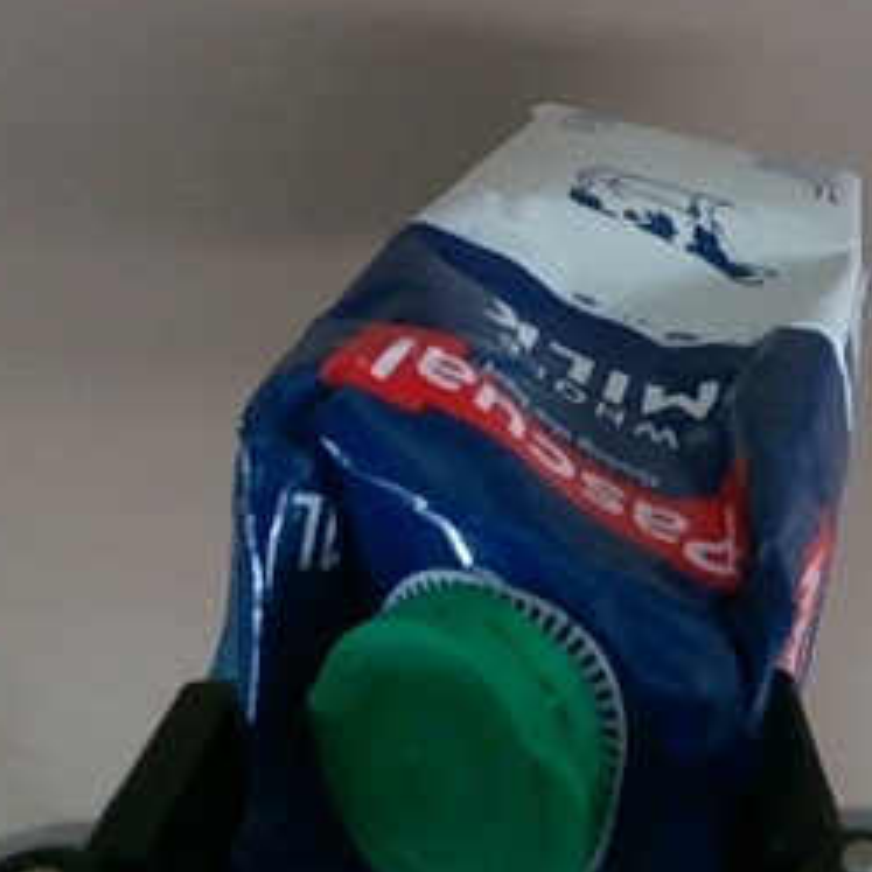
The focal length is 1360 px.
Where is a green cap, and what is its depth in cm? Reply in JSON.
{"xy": [464, 744], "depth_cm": 12.7}
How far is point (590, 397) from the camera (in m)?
0.16
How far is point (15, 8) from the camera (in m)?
0.50
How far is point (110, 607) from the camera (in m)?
0.63
